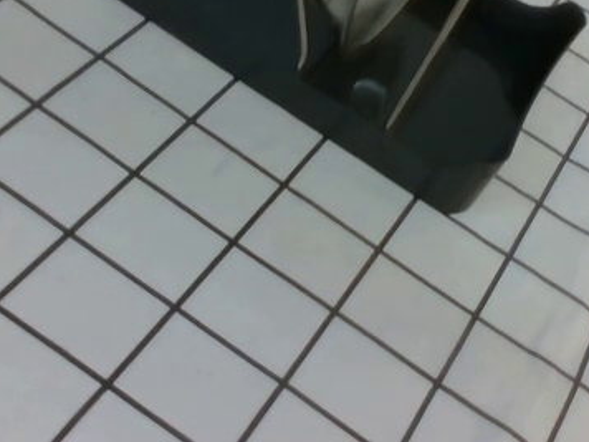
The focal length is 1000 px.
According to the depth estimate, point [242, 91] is 44.6 centimeters from the camera.
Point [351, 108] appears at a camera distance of 43.3 centimeters.
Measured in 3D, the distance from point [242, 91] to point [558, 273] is 16.2 centimeters.
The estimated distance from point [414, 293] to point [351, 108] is 8.6 centimeters.
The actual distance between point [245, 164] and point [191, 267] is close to 5.9 centimeters.
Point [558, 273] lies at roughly 44.1 centimeters from the camera.
